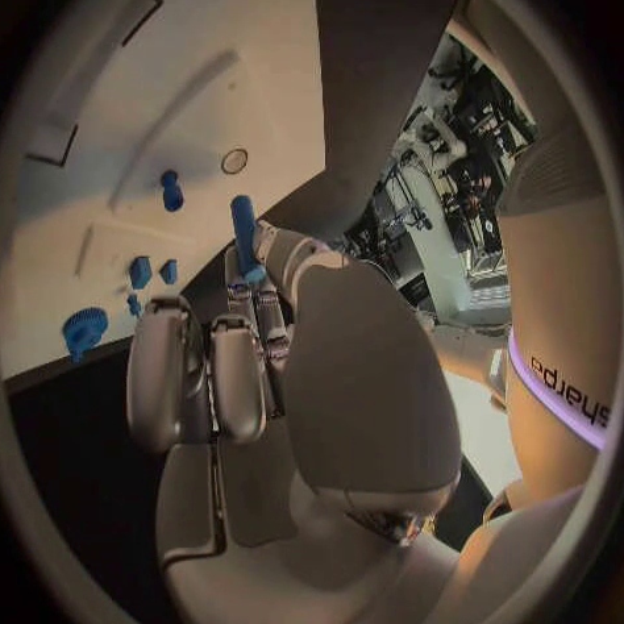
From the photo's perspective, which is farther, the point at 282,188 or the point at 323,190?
the point at 323,190

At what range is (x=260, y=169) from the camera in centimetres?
13.9

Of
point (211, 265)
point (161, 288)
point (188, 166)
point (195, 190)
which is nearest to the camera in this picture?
point (188, 166)

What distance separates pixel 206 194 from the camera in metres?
0.120

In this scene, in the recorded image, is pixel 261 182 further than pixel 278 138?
Yes

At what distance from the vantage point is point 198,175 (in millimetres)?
99

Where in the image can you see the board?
[194,113]

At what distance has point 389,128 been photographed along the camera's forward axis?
0.181 meters

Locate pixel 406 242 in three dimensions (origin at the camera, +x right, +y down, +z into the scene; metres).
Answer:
(0.759, -0.443, 1.270)

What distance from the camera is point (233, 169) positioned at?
118mm

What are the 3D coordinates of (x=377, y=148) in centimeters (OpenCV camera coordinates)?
(10.2, -20.2, 21.8)

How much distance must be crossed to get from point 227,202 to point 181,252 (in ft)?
0.235

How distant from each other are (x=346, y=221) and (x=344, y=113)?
396mm

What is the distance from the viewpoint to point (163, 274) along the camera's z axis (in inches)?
6.03

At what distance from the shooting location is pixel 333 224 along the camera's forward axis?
460mm

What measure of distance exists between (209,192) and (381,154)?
27.2 cm

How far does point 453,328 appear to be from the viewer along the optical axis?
1.231ft

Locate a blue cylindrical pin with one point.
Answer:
(244, 237)

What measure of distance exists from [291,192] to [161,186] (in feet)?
0.532
